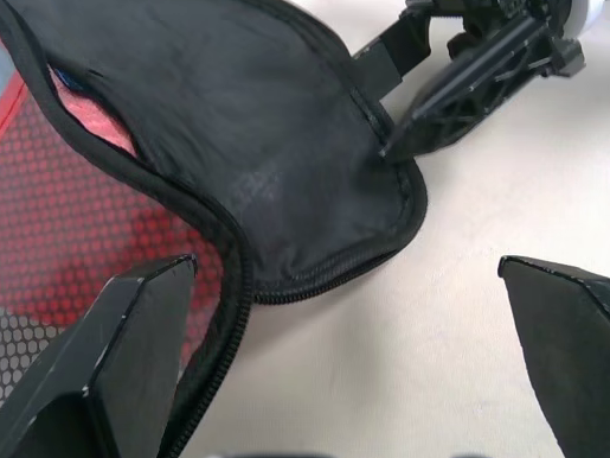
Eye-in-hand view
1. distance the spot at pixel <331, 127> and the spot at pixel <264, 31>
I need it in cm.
Roughly 7.1 cm
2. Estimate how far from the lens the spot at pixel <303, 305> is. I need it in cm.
Roughly 18.5 cm
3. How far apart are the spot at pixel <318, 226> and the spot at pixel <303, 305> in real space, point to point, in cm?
Roughly 3.7 cm
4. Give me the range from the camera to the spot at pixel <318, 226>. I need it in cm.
Roughly 20.4 cm
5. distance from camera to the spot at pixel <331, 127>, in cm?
Roughly 22.9 cm
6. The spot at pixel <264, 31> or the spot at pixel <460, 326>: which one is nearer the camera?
The spot at pixel <460, 326>
